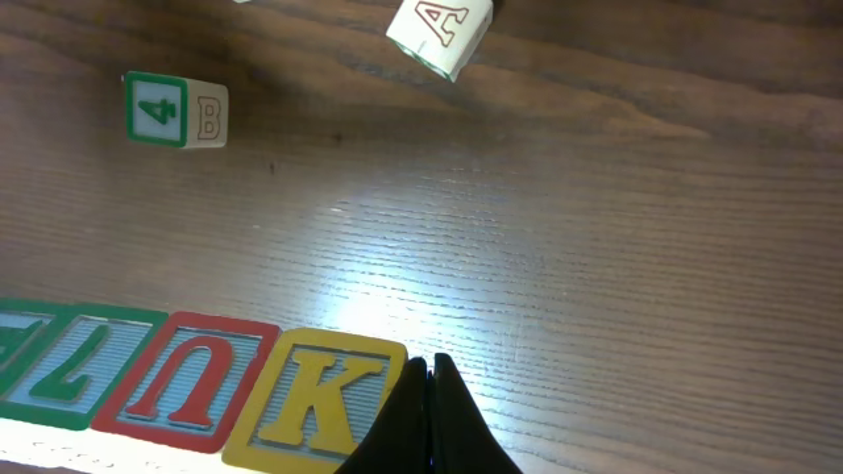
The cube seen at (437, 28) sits 159 mm from the camera.
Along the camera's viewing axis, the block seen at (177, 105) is 180 mm out.
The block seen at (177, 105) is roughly 28 mm across.
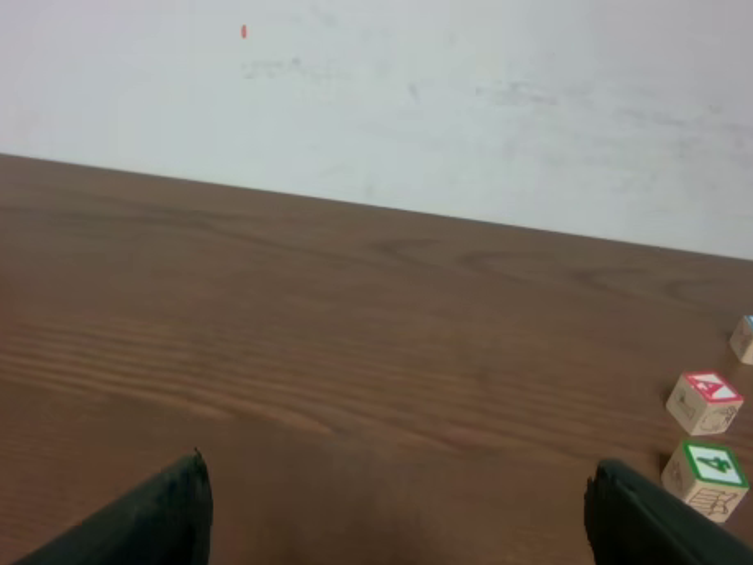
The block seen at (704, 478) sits 283 mm from the camera.
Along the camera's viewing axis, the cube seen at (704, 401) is 341 mm out.
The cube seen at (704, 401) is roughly 44 mm across.
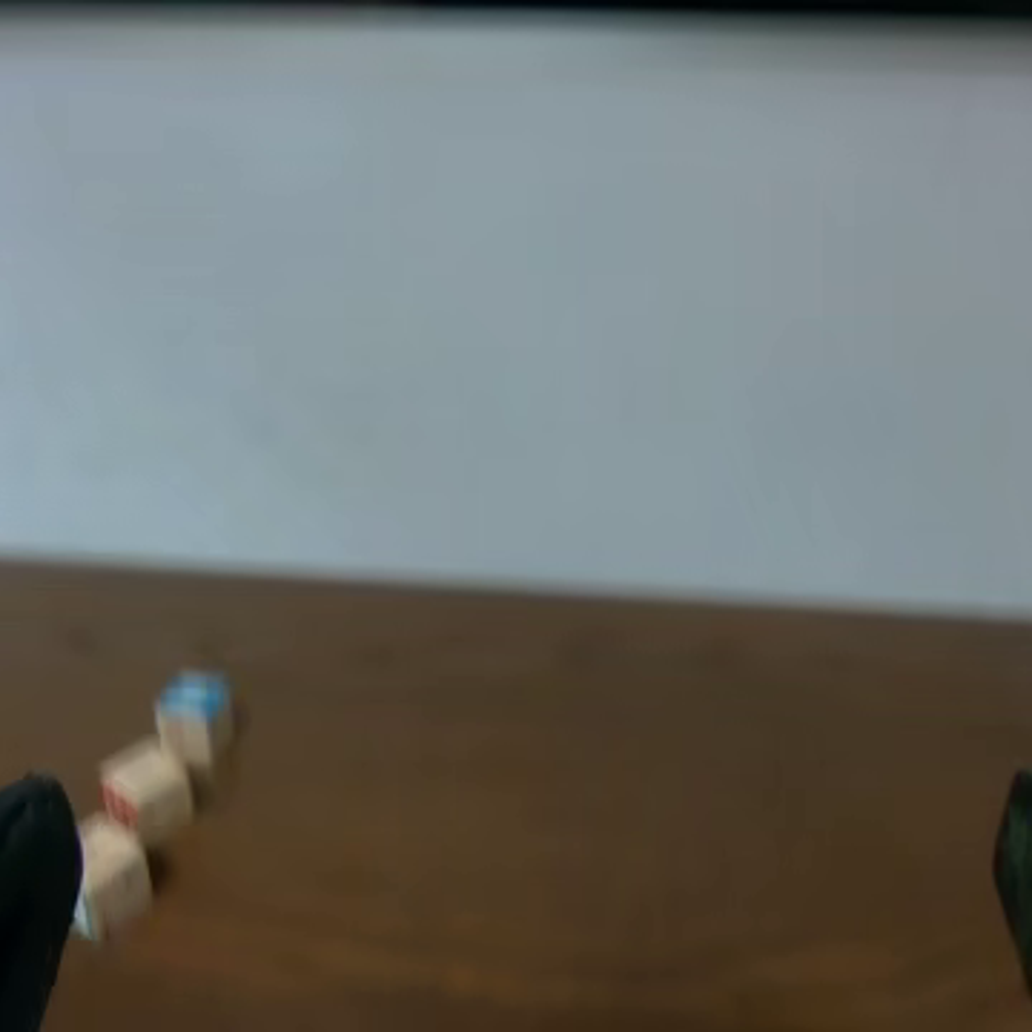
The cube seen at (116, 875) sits 391 mm from the camera.
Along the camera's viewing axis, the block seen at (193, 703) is 492 mm out.
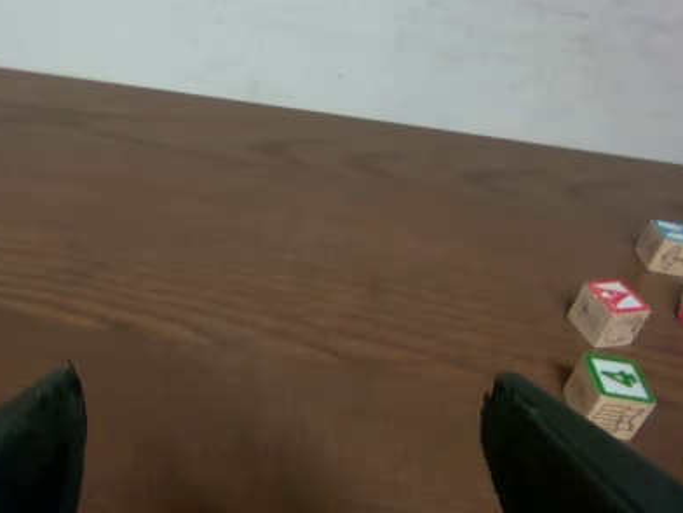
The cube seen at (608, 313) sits 341 mm from the camera.
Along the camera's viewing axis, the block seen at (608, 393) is 283 mm out.
